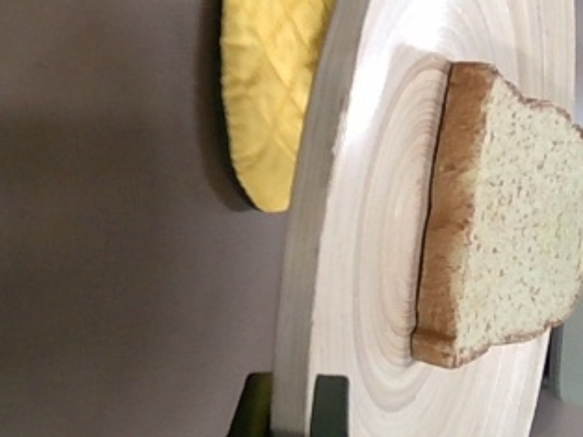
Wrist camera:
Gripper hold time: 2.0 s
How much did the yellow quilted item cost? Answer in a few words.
Can't tell from the photo
Length of the straight line joining the surface at (470, 339) and the toast near (511, 209)?
About 5.1 cm apart.
In terms of distance to the camera, which is greater: the surface at (517, 106) or the surface at (62, 339)?
I'd go with the surface at (62, 339).
Find the depth of the toast near (511, 209).
Close to 26.5 cm.
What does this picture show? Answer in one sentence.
A slice of bread with a brown crust sits on a pale, round plate with a ringed pattern, with a yellow quilted item beside it and black gripper fingers at the plate's edge.
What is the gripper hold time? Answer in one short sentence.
The gripper hold time is 2.0 s.
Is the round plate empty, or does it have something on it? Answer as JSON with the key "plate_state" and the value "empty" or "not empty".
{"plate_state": "not empty"}
